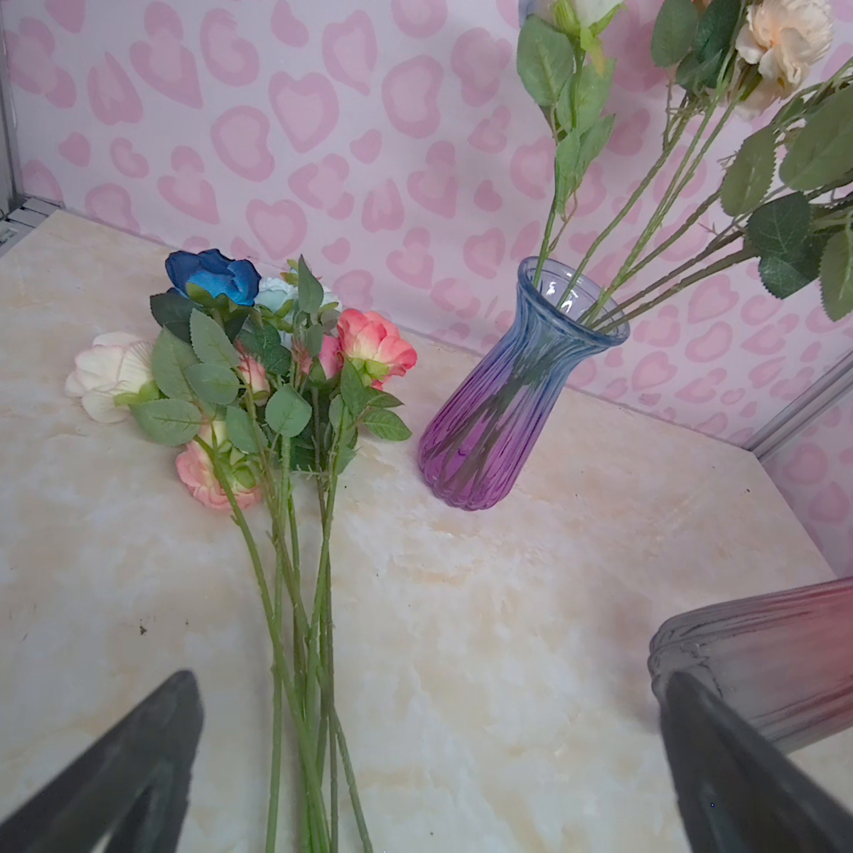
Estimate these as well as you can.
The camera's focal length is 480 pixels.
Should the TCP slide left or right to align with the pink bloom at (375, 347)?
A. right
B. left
B
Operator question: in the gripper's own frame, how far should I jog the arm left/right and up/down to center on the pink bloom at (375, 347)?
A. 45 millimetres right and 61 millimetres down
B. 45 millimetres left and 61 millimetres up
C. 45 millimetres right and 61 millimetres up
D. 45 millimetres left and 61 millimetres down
D
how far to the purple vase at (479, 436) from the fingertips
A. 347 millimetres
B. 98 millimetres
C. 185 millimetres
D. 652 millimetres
A
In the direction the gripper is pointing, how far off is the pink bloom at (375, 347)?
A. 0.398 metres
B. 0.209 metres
A
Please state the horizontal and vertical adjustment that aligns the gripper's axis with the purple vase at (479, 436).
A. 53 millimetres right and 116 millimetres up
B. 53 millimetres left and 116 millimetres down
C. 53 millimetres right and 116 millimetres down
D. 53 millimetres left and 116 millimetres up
C
